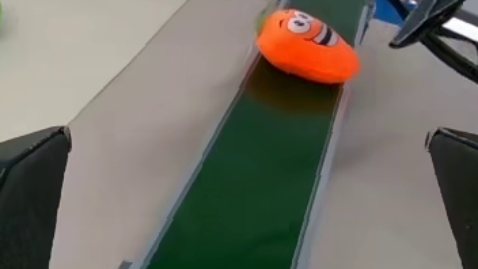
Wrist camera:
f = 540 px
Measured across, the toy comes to 4.8 centimetres.
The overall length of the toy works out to 8.7 centimetres.
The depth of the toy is 42.1 centimetres.
